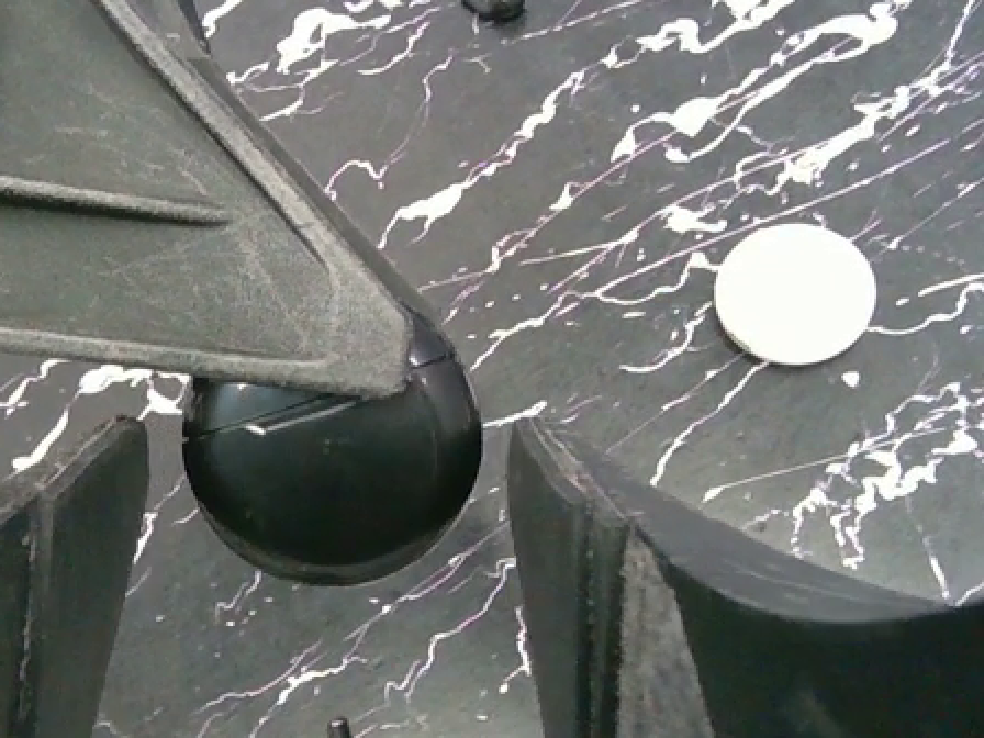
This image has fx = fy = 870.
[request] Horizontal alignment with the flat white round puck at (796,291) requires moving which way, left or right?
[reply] right
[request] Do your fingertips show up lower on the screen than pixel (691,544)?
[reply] no
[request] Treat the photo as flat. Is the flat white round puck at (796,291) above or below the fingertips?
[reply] above
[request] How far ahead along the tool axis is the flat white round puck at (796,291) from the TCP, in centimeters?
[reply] 11.2 centimeters
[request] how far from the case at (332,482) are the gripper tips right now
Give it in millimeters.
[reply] 17 millimeters
